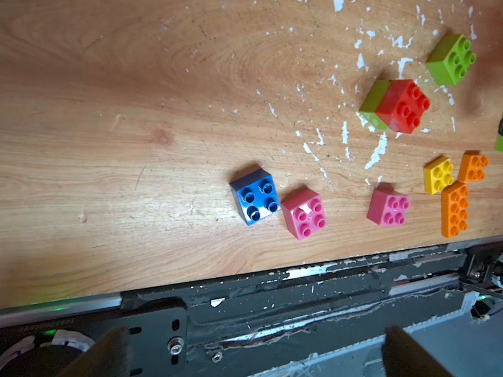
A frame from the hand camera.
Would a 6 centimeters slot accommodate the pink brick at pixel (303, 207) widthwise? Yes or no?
yes
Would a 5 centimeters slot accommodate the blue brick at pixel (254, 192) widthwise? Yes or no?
yes
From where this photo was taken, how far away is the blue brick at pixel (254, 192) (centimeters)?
roughly 21.8 centimeters
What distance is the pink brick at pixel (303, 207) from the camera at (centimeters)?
roughly 24.1 centimeters
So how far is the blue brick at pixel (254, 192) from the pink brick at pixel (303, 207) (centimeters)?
roughly 5.0 centimeters
